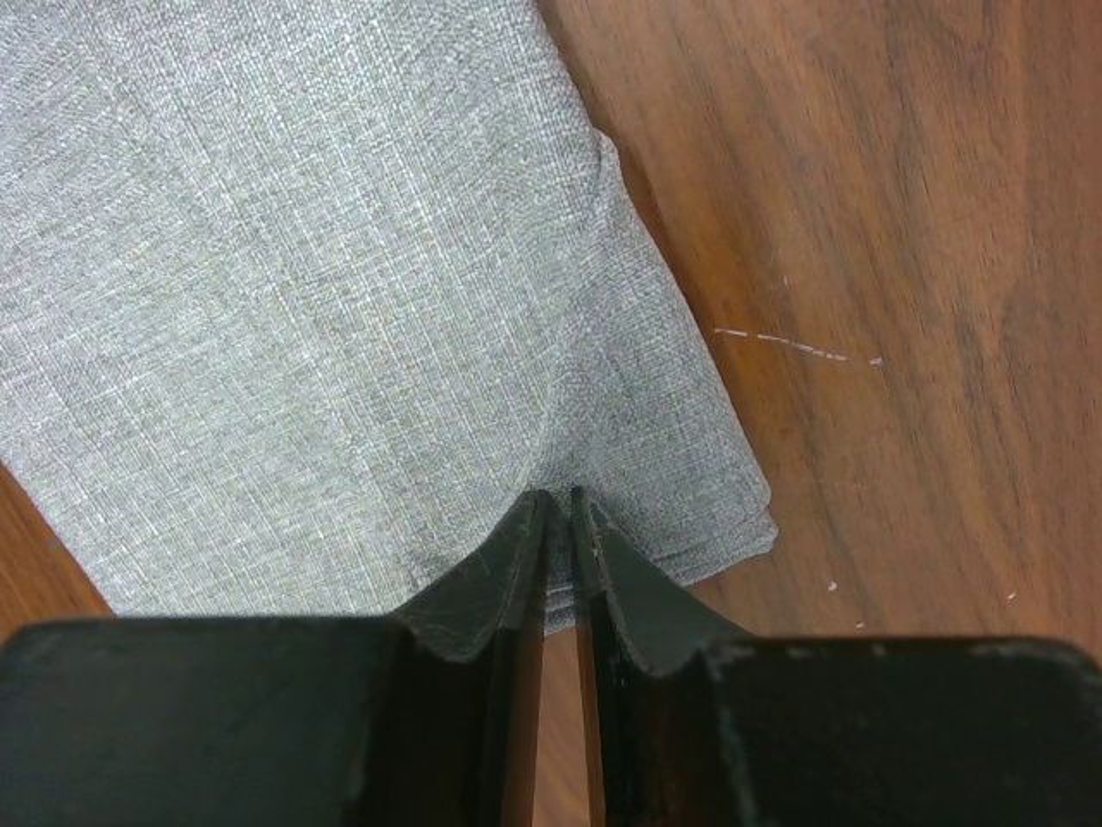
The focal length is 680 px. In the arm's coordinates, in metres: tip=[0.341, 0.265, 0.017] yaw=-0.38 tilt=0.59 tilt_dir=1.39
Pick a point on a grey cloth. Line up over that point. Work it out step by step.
Grey cloth: at (338, 293)
Where the gripper would land: (558, 505)
Gap right in the image ≈ -0.048 m
Gap up in the image ≈ 0.044 m
Image right, in the arm's axes = (cos(yaw), sin(yaw)) = (cos(-0.38), sin(-0.38)) = (0.929, -0.371)
Image up, in the arm's axes = (-sin(yaw), cos(yaw)) = (0.371, 0.929)
Move = gap right · image right + gap up · image up = -0.048 · (0.929, -0.371) + 0.044 · (0.371, 0.929) = (-0.028, 0.059) m
New position = tip + move = (0.341, 0.265) + (-0.028, 0.059) = (0.313, 0.324) m
Length of the move = √((-0.028)² + 0.059²) = 0.065 m
Already lined up (within 0.02 m)? 0.065 ≥ 0.02, so no
